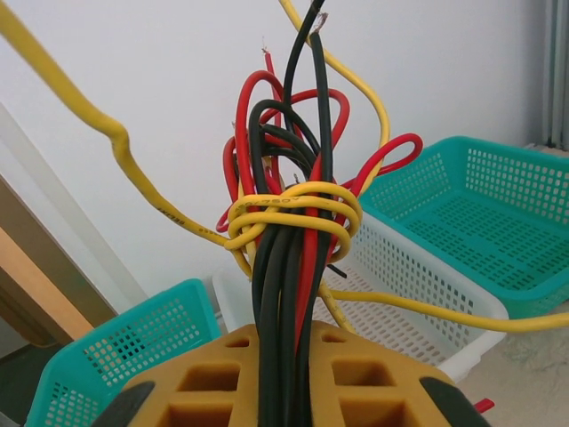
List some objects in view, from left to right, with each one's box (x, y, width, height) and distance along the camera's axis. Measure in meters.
1. teal plastic basket: [26, 279, 194, 148], 0.540 m
2. white plastic basket: [213, 214, 295, 168], 0.535 m
3. teal plastic basket: [360, 137, 209, 181], 0.592 m

